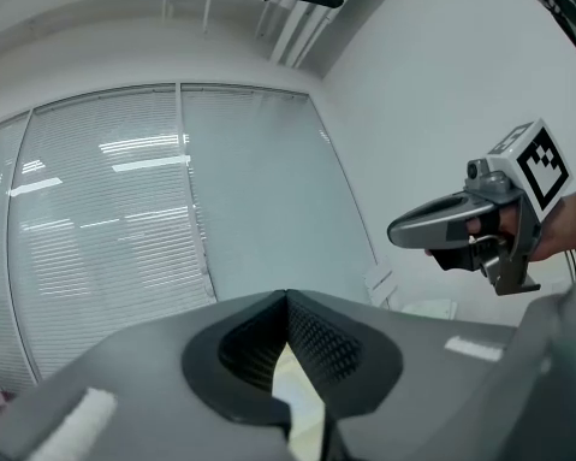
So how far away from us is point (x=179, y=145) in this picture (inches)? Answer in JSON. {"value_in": 32.8}
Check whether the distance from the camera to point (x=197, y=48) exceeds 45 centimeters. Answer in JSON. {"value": true}
